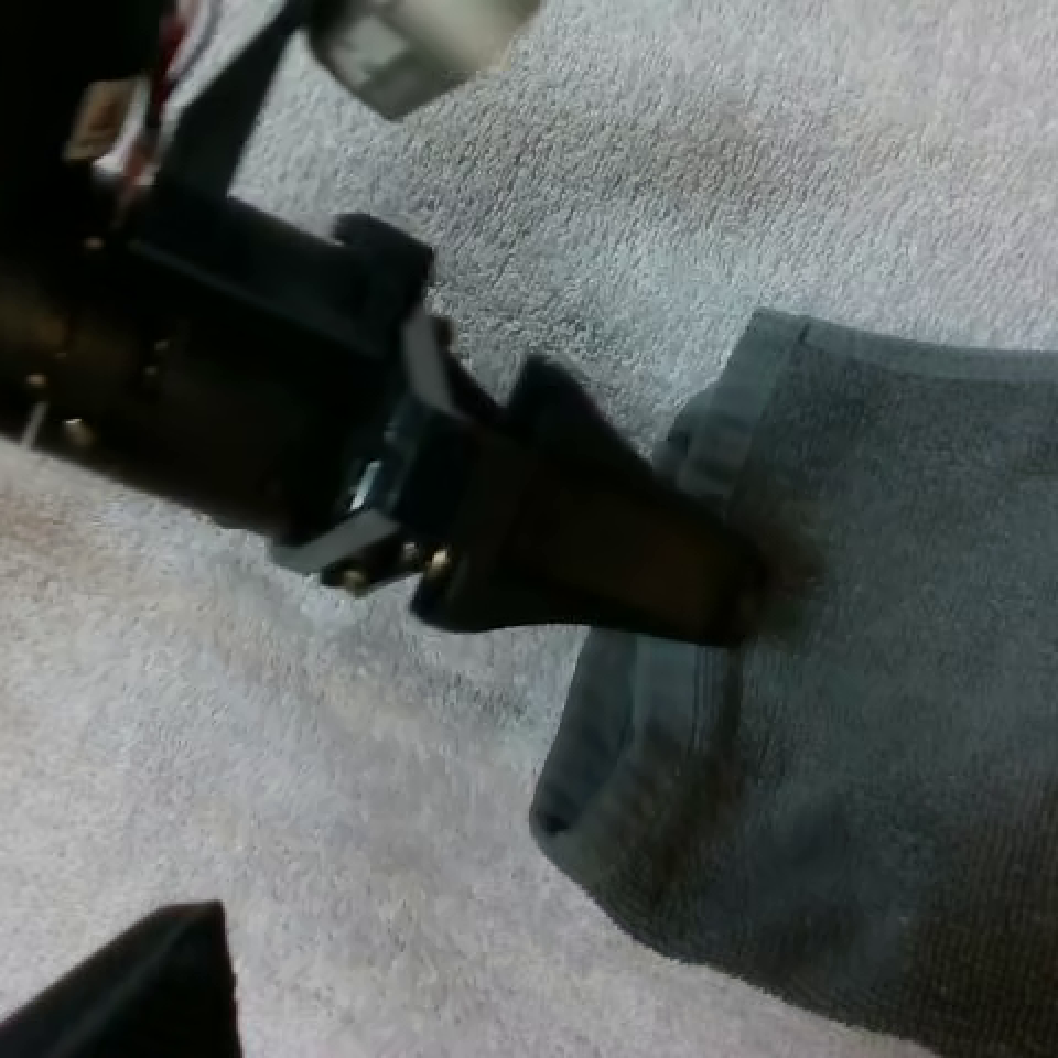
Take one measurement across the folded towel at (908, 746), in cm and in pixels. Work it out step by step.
Actual span ≈ 15.8 cm
Endpoints: (827, 1014), (1029, 354)
Span in pixels = √((1029 − 827)² + (1014 − 354)²) = 690 px
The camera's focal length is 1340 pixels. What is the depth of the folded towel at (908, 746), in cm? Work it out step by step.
Distance = focal length × actual span / span in pixels = 1340 × 15.8 / 690 = 30.7 cm
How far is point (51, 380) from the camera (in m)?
0.21
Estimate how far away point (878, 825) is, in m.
0.30
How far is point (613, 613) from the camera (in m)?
0.27
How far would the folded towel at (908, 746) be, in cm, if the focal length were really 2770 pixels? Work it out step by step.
Distance = focal length × actual span / span in pixels = 2770 × 15.8 / 690 = 63.4 cm
